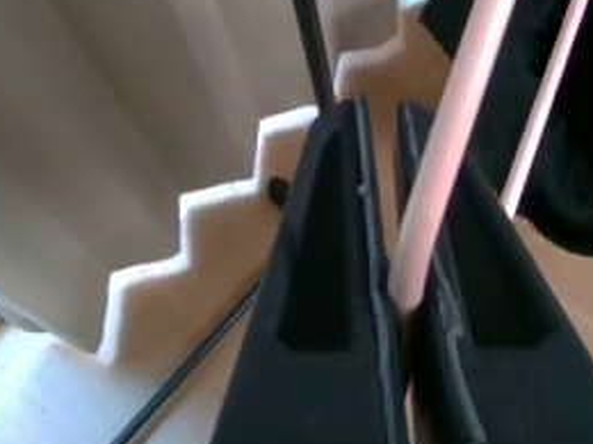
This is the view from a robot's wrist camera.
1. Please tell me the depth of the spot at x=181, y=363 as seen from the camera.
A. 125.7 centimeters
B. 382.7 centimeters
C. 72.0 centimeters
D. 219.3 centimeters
A
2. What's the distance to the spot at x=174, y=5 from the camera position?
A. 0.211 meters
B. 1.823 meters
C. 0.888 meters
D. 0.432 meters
C
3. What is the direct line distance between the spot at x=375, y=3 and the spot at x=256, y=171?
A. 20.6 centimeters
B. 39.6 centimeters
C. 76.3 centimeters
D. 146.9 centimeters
B
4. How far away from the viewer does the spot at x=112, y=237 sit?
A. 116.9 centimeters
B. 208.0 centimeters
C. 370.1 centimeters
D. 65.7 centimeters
A
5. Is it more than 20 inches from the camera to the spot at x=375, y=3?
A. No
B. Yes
B
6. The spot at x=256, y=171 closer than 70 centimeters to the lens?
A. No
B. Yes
A
